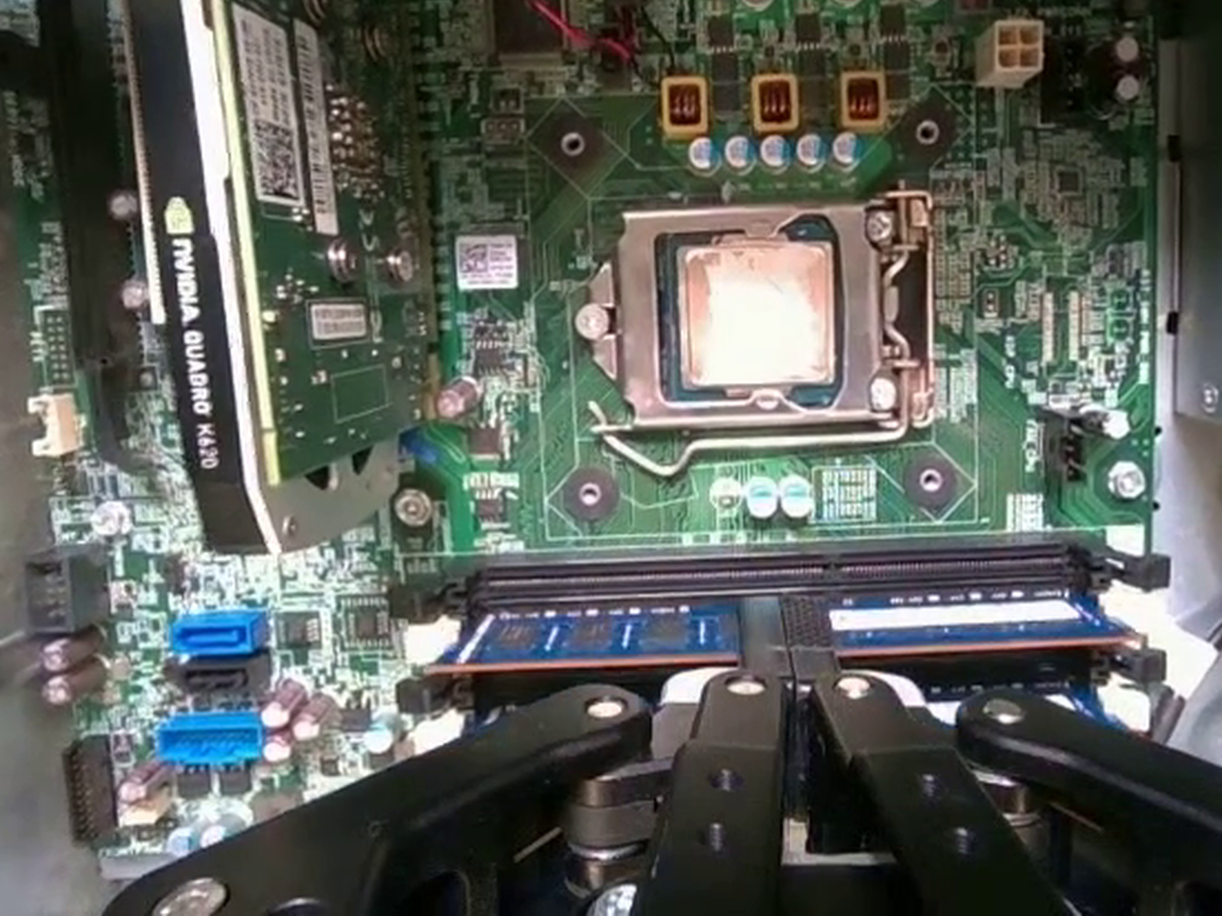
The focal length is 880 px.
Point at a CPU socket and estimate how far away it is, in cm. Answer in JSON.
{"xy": [732, 318], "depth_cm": 18.5}
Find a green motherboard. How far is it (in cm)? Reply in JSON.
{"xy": [693, 194], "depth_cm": 18.5}
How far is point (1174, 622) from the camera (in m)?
0.204
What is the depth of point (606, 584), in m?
0.189
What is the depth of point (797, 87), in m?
0.178
